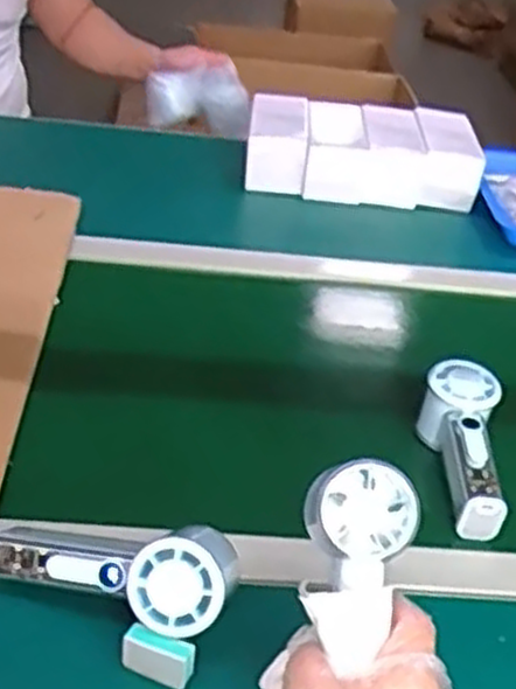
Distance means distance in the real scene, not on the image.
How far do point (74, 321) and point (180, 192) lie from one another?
0.314m

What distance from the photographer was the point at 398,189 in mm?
1129

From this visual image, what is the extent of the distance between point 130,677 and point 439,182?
2.523 feet

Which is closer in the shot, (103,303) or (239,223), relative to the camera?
(103,303)

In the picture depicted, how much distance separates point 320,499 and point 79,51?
1.254m

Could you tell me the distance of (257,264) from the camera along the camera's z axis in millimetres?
979

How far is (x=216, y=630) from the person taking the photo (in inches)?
21.92

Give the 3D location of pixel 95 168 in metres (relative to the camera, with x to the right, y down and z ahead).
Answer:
(-0.204, -0.217, 1.162)

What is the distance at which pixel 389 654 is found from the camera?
1.571 feet

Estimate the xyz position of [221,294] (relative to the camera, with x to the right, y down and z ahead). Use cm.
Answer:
(-3.9, -5.0, 96.9)

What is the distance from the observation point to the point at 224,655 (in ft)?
1.786

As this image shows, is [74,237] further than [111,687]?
Yes

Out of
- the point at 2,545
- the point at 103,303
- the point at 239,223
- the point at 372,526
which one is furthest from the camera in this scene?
the point at 239,223

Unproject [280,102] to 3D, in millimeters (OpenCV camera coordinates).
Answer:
(28, -297, 1161)

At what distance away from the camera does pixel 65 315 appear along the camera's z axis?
0.875 meters

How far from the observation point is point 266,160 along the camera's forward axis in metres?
1.118

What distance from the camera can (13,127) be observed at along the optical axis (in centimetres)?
120.7

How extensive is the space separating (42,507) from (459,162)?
692 mm

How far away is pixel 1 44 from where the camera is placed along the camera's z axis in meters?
1.375

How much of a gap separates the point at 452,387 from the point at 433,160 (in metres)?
0.466

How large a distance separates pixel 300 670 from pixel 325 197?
29.04 inches

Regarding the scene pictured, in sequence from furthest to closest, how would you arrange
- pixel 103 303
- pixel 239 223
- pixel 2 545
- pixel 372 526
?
pixel 239 223 > pixel 103 303 > pixel 2 545 > pixel 372 526
